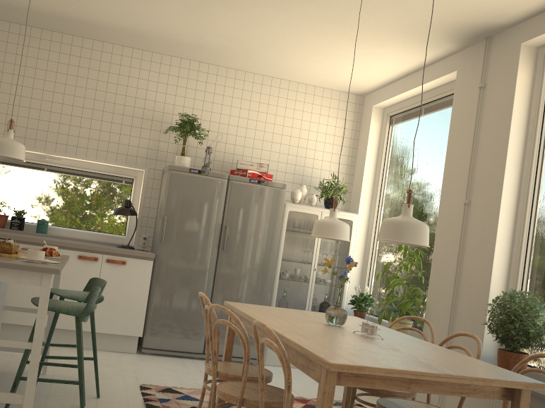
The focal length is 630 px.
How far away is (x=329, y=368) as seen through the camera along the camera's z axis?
2161mm

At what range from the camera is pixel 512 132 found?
434 cm

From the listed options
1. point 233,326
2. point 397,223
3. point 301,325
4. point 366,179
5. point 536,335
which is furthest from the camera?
point 366,179

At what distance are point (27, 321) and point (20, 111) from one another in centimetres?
199

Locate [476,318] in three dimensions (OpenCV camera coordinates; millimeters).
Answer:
(1402, 792, 4340)

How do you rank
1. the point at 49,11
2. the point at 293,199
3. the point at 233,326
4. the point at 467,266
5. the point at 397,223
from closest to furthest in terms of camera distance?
the point at 397,223, the point at 233,326, the point at 467,266, the point at 49,11, the point at 293,199

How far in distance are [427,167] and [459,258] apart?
4.22 ft

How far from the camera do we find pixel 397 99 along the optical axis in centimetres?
622

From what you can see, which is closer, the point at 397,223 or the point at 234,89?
the point at 397,223

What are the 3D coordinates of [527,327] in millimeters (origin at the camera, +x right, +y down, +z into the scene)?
(1498, 727, 3723)

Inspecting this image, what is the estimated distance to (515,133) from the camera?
4.35 m

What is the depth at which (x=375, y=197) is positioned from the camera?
21.4ft

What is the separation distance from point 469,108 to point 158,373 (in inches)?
126

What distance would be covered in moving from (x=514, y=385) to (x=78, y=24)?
485 cm

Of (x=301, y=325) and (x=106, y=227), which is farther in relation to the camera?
(x=106, y=227)

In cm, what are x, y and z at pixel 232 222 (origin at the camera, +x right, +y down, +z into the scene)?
(-38, 17, 588)

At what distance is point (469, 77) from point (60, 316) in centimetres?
392

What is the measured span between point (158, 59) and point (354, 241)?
8.90ft

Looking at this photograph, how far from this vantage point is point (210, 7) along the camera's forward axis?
485 centimetres

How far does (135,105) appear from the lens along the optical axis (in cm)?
616

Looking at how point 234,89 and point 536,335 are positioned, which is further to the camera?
point 234,89

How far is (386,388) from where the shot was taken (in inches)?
92.8

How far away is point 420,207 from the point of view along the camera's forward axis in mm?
5683
